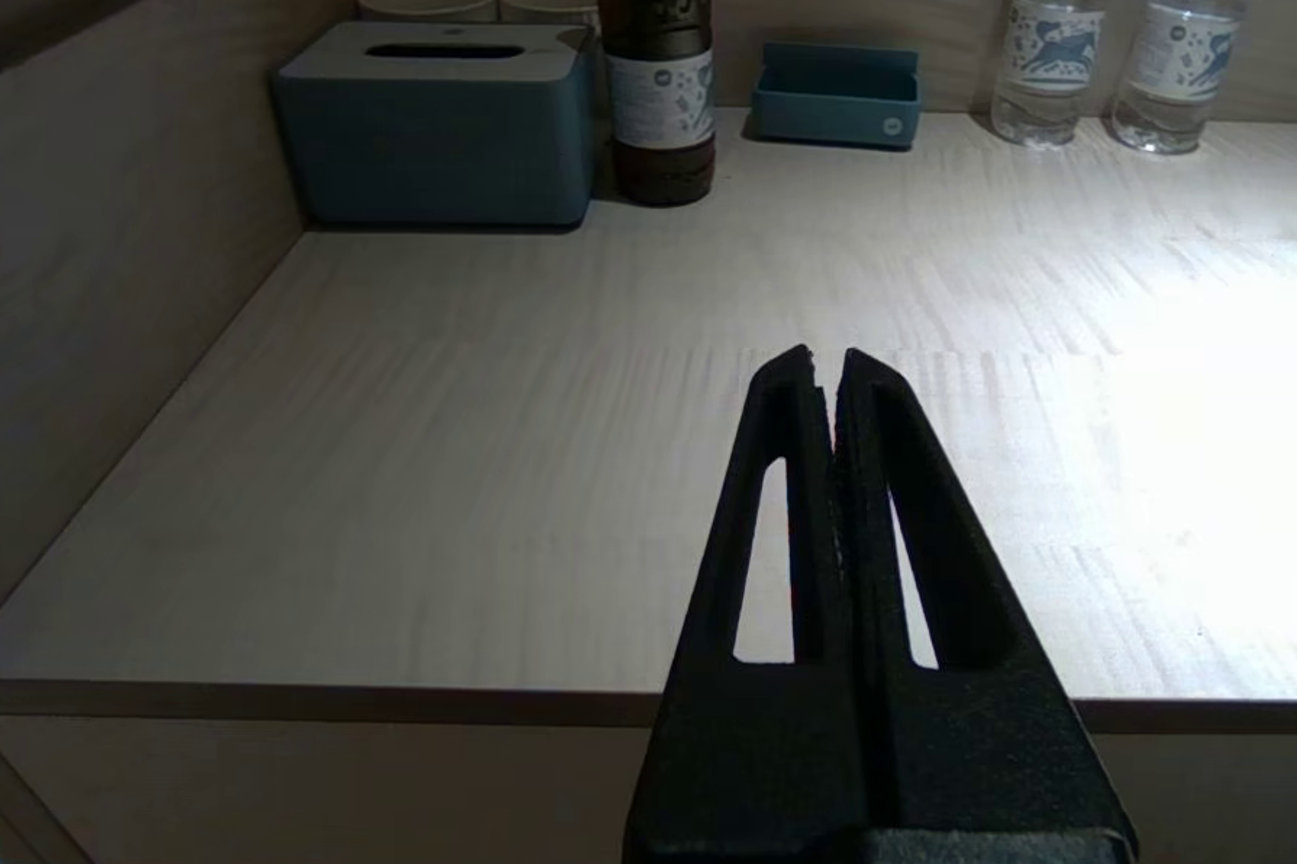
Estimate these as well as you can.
Judging by the image, how wide do you think the small white care label located at (658, 89) is? Tell me briefly. The estimated width of the small white care label located at (658, 89) is 5.8 cm.
